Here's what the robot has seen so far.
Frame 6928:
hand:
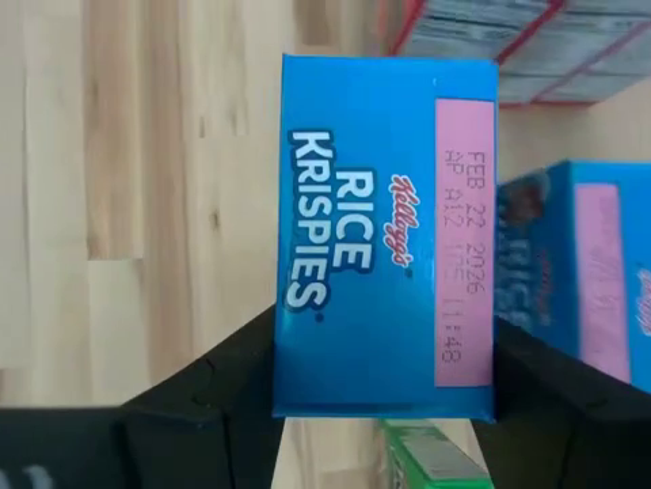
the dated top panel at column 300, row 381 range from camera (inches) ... 3.2
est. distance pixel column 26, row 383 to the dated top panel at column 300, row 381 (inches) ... 14.0
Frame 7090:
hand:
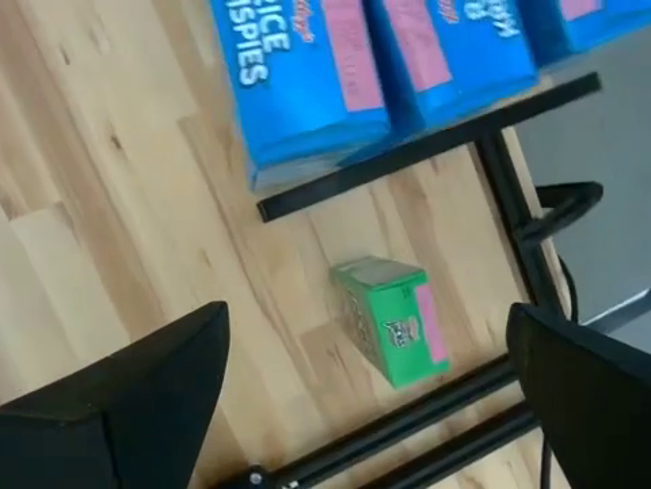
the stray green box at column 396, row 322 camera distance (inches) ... 11.4
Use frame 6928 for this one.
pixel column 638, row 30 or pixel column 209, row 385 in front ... pixel column 209, row 385
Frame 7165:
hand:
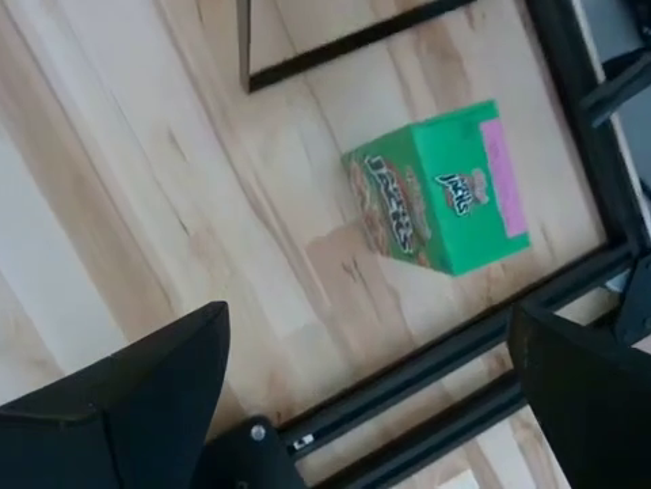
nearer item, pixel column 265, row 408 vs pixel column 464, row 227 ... pixel column 464, row 227
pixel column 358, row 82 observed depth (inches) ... 12.1
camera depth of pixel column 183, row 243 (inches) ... 11.4
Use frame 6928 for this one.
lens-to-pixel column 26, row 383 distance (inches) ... 13.3
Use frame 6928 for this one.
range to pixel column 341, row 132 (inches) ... 3.3
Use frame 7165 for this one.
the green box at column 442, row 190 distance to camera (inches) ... 7.7
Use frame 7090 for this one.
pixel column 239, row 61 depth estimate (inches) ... 5.1
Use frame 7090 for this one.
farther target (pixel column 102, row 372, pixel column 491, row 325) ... pixel column 491, row 325
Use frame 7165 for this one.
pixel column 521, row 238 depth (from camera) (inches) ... 8.1
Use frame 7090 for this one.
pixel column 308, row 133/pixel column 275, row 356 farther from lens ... pixel column 275, row 356
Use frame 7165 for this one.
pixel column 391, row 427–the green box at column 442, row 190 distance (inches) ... 8.3
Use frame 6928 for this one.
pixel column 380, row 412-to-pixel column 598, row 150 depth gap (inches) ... 13.1
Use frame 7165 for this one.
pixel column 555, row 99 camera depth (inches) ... 13.3
